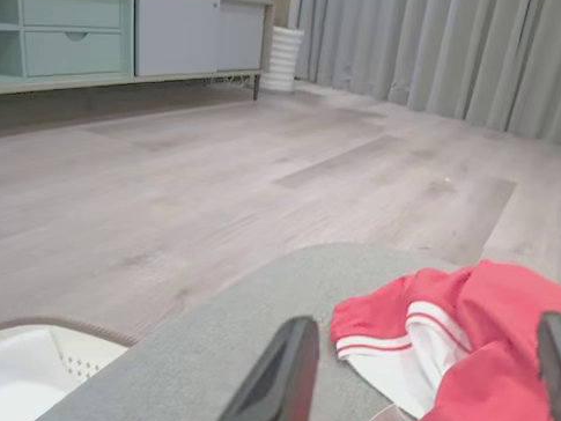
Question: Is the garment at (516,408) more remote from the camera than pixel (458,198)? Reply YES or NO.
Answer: NO

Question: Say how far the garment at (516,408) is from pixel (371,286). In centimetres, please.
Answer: 23

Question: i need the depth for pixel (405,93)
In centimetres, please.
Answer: 393

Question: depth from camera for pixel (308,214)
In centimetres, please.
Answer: 168

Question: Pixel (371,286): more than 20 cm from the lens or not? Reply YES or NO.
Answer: YES

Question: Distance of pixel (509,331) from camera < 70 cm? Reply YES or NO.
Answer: YES

